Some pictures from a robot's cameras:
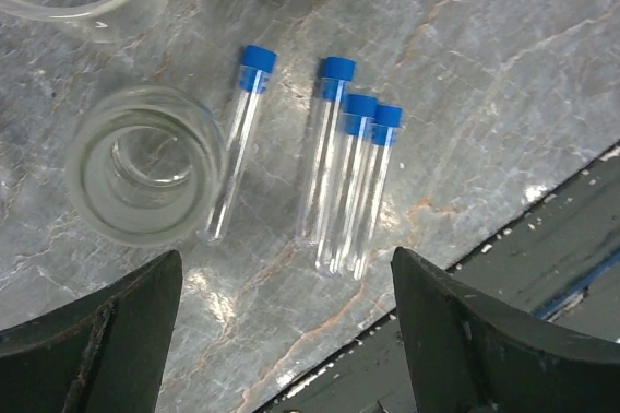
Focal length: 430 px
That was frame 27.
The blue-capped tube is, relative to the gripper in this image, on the left.
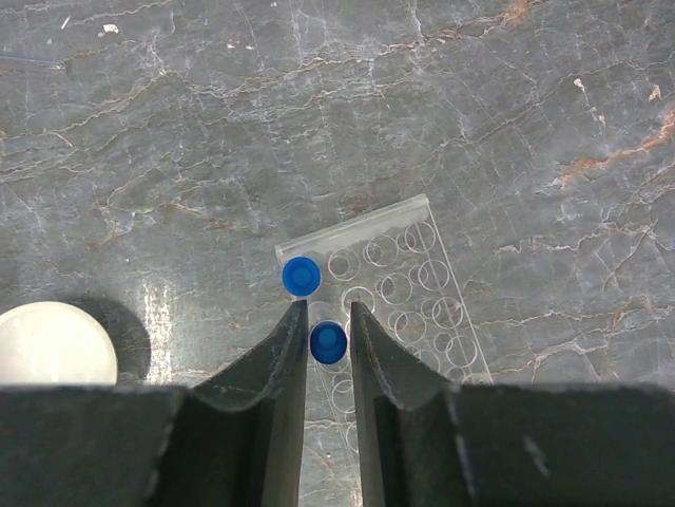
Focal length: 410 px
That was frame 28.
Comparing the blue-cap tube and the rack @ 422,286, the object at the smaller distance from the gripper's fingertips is the blue-cap tube.
